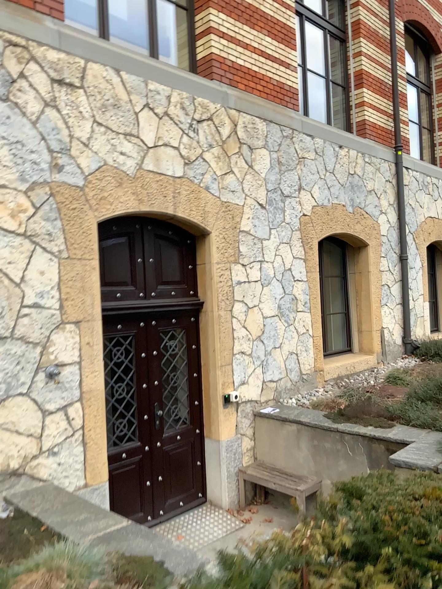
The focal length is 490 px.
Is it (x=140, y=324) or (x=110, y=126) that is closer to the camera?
(x=110, y=126)

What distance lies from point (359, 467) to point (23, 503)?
2.83 metres

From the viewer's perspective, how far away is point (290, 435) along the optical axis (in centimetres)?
499

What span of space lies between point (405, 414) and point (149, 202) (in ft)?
10.2

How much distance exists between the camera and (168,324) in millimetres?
4930

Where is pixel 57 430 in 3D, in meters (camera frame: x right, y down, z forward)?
(-1.24, 1.09, 3.74)

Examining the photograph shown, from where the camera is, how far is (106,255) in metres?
4.32

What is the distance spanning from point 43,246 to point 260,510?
318 cm

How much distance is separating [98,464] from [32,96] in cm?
296

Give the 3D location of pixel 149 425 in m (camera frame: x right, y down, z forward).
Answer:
(-0.68, 1.33, 4.73)

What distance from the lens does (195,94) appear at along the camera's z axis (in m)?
4.88

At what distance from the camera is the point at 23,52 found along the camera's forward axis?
3.65 meters

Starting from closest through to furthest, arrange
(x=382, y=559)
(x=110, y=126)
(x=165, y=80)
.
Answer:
(x=382, y=559) < (x=110, y=126) < (x=165, y=80)

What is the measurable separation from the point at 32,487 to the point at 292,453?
2631 millimetres

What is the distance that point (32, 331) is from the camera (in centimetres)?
362

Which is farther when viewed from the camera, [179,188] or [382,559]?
[179,188]

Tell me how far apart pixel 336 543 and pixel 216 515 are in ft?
13.0

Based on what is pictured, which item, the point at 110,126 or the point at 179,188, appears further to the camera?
the point at 179,188

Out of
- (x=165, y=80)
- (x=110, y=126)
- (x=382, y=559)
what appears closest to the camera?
(x=382, y=559)

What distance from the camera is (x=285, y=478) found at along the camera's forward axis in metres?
4.82

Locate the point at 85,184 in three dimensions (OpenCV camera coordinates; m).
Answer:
(-1.10, -0.85, 3.99)

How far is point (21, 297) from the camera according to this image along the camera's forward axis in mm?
3576

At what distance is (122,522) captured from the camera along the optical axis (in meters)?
2.92
